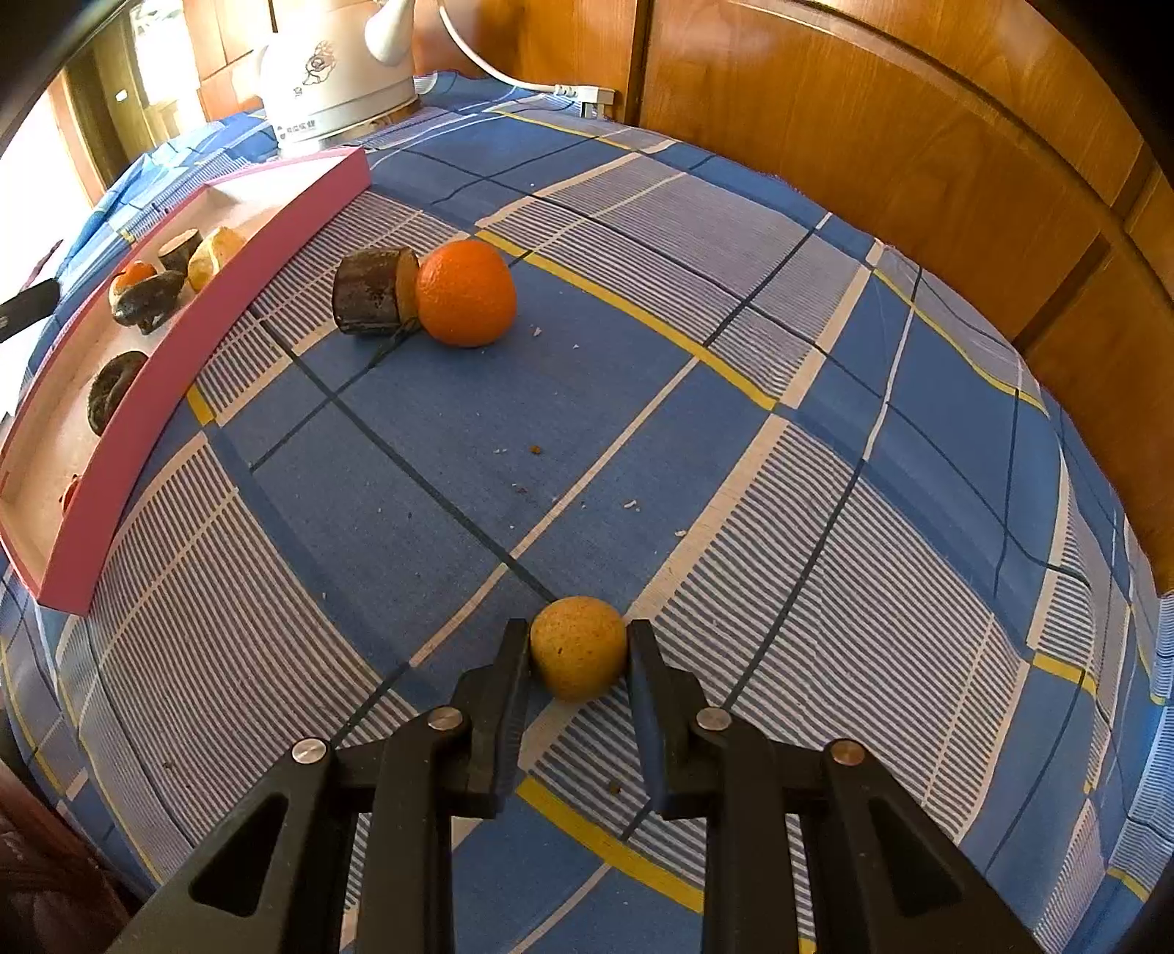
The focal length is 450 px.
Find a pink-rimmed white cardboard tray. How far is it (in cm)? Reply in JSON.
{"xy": [275, 203], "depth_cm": 21.0}
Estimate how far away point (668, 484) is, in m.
0.146
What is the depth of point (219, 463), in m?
0.136
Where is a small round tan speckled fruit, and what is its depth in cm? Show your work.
Position in the image: (577, 637)
Endpoints: (569, 597), (590, 699)
Size in the image = √((590 − 569)² + (699 − 597)²) = 104 px
Real size ≈ 2.7 cm
Distance = focal length × real size ÷ size in the image = 450 × 2.7 ÷ 104 = 11.7 cm
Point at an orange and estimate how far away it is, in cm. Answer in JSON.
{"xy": [467, 299], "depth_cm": 13.9}
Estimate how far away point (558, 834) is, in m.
0.101
